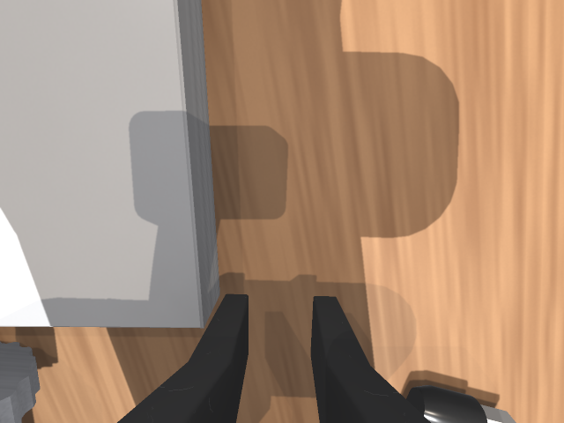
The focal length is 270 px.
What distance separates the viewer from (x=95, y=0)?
0.217 feet

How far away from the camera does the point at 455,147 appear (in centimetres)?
9.3

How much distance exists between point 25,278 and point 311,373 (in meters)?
0.106

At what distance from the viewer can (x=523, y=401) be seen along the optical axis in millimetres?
114

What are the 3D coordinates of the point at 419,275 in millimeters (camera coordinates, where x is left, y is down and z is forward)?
(-51, 24, 103)

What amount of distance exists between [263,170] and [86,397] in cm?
12.6

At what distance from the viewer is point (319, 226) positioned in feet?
0.327

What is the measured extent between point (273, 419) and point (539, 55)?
6.55 inches

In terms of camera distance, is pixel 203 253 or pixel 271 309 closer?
pixel 203 253

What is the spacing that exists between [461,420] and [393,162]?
0.318 ft

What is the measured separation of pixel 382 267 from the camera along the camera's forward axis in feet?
0.337

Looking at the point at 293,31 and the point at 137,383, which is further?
the point at 137,383

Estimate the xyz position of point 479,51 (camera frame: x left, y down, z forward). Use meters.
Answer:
(-0.062, -0.050, 0.086)

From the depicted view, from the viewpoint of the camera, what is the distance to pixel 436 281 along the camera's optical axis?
0.339 ft

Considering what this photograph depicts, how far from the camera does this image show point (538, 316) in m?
0.105

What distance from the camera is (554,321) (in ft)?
0.346
